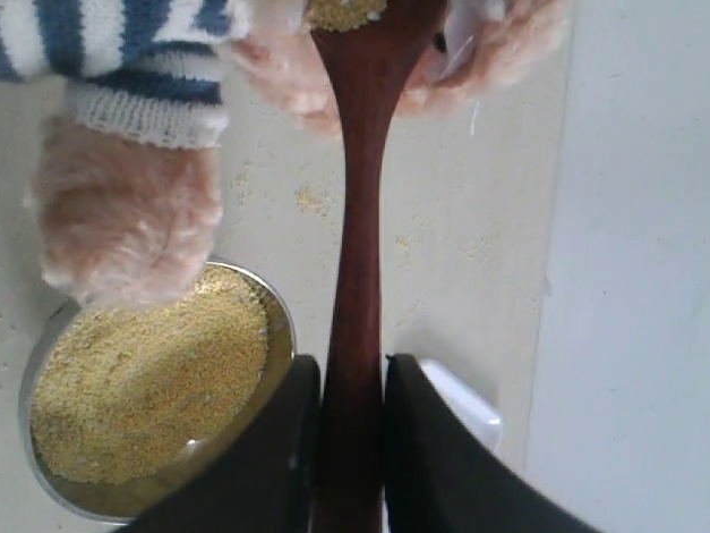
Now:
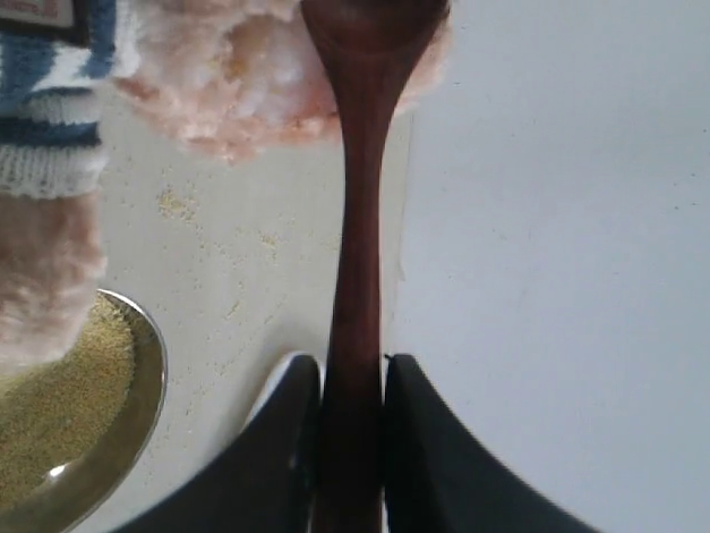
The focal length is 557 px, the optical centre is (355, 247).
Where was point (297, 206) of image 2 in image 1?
[432, 209]
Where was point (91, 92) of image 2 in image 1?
[211, 52]
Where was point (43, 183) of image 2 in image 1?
[166, 133]
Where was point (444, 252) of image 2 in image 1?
[598, 264]
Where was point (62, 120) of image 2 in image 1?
[184, 75]
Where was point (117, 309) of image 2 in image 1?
[253, 291]
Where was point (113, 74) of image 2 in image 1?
[230, 33]
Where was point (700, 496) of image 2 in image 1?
out of view
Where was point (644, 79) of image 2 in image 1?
out of view
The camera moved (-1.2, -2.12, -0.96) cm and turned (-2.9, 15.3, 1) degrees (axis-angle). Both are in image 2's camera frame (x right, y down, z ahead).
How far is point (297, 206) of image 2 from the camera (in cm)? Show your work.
Match in image 1: (432, 209)
Lens distortion: small
Corrected for the turn = (432, 209) rotated by (2.9, -15.3, -1) degrees = (281, 180)
Shift in y = 180 − 206 = -26 px
Pixels from centre = 180 − 247 = -67 px
Depth = (focal length × move down − pixels from centre × move ahead) ÷ shift = (557 × (-2.12) − (-67) × (-0.96)) ÷ (-26) = (-1180.84 − 64.32) ÷ (-26) = -1245.16 ÷ (-26) = 47.9 cm
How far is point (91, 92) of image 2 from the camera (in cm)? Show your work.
Match in image 1: (211, 52)
Lens distortion: small
Corrected for the turn = (211, 52) rotated by (2.9, -15.3, -1) degrees = (26, -1)
Shift in y = -1 − 92 = -93 px
Pixels from centre = -1 − 247 = -248 px
Depth = (focal length × move down − pixels from centre × move ahead) ÷ shift = (557 × (-2.12) − (-248) × (-0.96)) ÷ (-93) = (-1180.84 − 238.08) ÷ (-93) = -1418.92 ÷ (-93) = 15.3 cm
